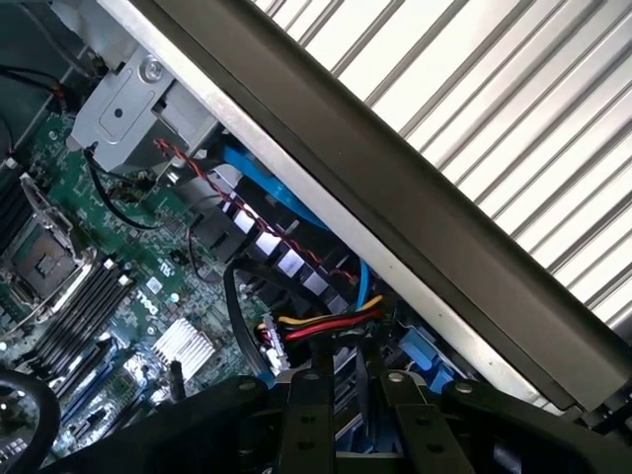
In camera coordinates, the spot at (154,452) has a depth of 7.5 centimetres.
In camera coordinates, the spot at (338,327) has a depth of 15.2 centimetres.
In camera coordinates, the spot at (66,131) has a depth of 36.4 centimetres.
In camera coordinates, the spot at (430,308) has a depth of 16.2 centimetres.
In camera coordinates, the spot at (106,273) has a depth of 36.3 centimetres.
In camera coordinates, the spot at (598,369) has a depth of 15.1 centimetres.
